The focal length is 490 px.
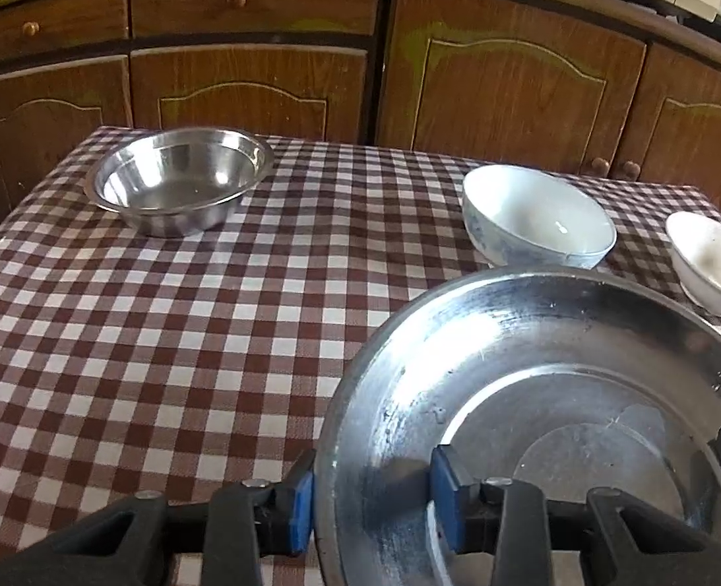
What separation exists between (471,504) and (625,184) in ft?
2.22

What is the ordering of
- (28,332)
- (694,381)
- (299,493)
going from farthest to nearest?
(28,332) > (694,381) > (299,493)

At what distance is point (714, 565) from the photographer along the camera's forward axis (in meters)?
0.05

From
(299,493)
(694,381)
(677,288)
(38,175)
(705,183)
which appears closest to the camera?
(299,493)

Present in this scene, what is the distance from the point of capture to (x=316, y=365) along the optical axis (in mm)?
302

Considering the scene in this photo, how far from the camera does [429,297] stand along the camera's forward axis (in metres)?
0.18

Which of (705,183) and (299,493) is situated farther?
(705,183)

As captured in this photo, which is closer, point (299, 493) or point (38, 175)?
point (299, 493)

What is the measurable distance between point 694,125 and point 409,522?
794 mm

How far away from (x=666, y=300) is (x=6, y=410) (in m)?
0.37

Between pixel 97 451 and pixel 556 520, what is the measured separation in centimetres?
24.6

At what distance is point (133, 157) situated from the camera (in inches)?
16.82

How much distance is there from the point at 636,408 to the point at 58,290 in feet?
1.27

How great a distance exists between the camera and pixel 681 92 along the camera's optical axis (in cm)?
59.9

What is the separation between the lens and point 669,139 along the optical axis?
0.65m

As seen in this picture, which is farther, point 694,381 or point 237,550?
point 694,381

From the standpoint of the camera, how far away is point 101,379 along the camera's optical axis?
27.6 cm

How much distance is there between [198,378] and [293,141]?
390 mm

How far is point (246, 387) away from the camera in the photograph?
0.934 ft

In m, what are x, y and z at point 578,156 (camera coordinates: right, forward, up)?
(0.336, 0.693, 0.220)

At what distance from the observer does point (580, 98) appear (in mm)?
637

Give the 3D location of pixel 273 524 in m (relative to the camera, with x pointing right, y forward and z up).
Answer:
(-0.019, 0.095, -0.048)

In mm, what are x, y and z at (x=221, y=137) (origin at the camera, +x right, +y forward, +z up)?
(-136, 455, 155)
